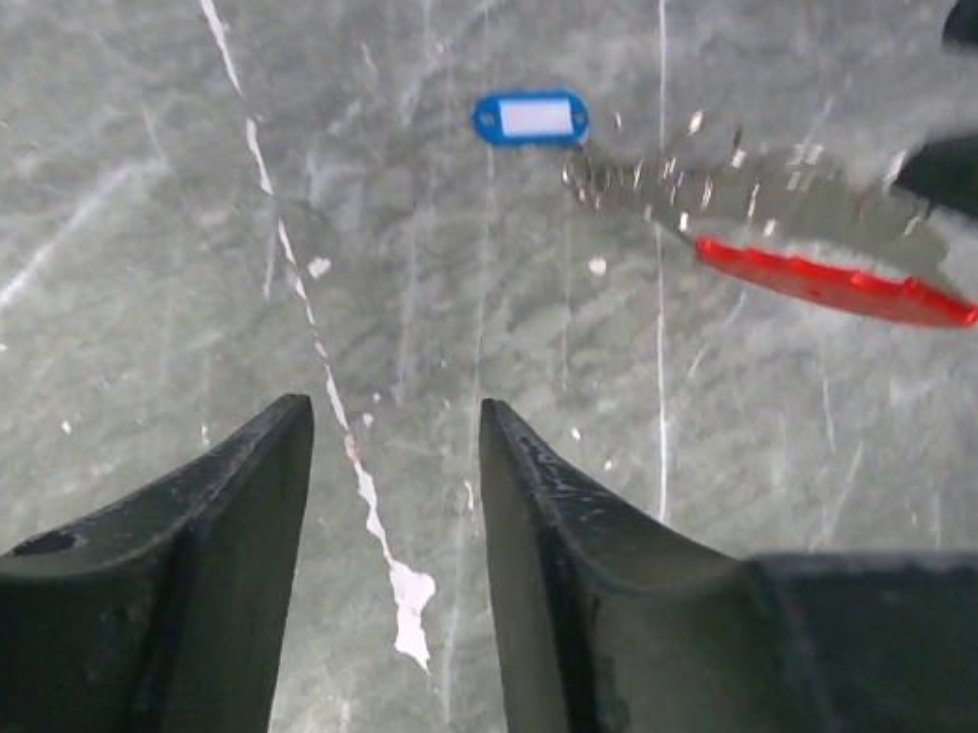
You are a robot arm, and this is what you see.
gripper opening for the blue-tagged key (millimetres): 22
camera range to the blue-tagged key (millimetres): 293
